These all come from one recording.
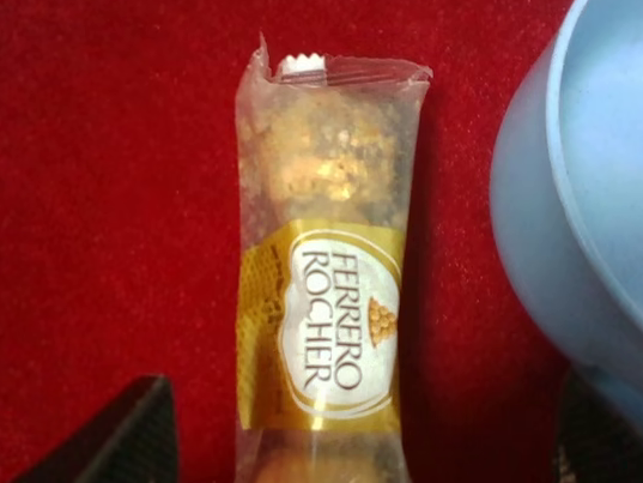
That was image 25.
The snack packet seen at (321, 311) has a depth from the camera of 14.6 centimeters.
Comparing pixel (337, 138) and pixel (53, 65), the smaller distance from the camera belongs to pixel (337, 138).
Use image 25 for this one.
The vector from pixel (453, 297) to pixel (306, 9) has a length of 8.9 centimeters.
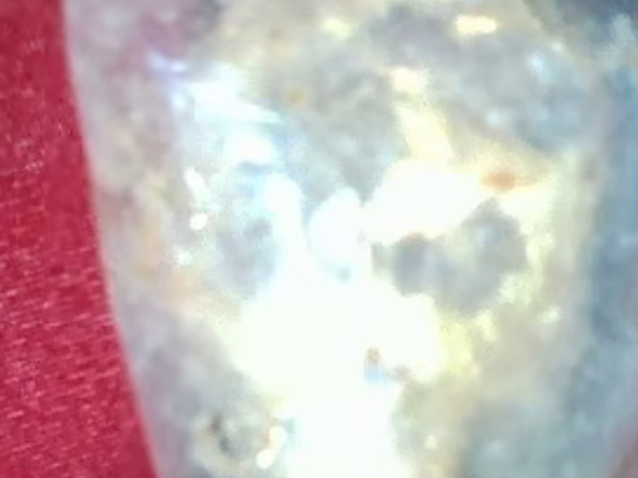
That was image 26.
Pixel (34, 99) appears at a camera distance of 18.0 centimeters.
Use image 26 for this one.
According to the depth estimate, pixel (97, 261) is 18.4 centimeters from the camera.
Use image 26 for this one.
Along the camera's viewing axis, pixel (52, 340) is 18.6 centimeters out.
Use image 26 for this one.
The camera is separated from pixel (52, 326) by 18.6 centimeters.
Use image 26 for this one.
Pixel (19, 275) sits 18.4 centimeters from the camera.
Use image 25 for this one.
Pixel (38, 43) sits 19.0 centimeters from the camera.
